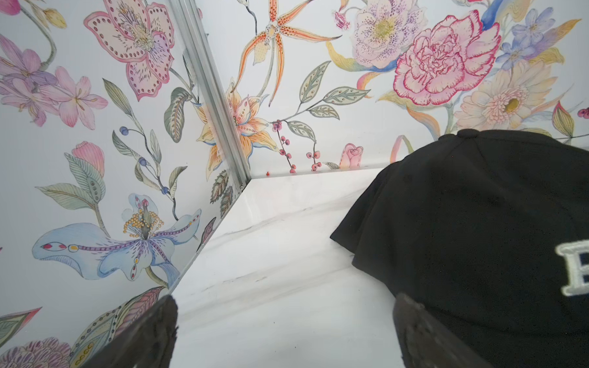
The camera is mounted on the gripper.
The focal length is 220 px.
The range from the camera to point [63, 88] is 245mm.
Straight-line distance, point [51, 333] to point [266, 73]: 479mm.
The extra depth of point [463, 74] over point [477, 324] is 229mm.
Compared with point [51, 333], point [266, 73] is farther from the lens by 235mm.
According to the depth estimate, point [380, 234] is 209mm from the camera.
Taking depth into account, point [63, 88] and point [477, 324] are 459mm apart.
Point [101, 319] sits 268mm from the camera.
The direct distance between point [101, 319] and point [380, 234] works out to 349mm.
